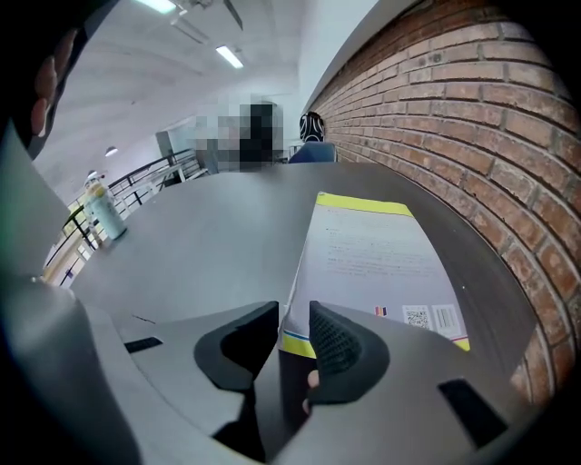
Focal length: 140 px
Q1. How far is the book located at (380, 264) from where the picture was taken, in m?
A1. 0.139 m

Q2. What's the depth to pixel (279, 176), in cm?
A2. 41.9 cm

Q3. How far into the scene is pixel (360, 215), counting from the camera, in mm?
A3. 214 mm

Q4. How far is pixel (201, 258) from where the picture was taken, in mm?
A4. 167 mm

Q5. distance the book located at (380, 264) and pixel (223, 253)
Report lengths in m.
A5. 0.196 m

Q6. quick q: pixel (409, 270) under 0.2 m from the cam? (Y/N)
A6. Y

